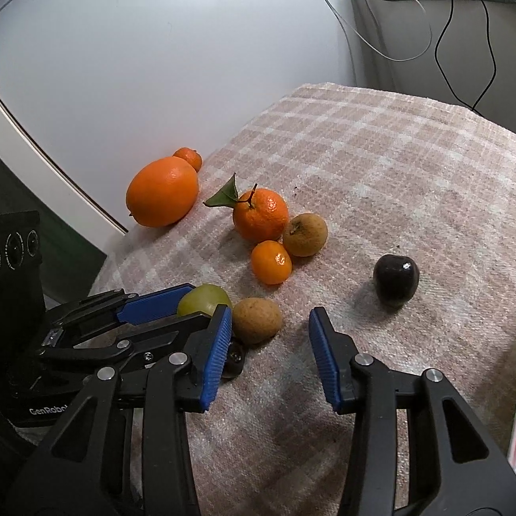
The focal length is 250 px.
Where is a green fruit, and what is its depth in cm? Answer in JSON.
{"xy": [205, 298], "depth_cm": 13.6}
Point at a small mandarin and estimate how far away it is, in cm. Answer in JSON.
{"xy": [271, 262], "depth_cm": 13.9}
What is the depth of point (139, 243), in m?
0.242
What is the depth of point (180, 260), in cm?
19.7
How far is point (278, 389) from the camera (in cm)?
11.1
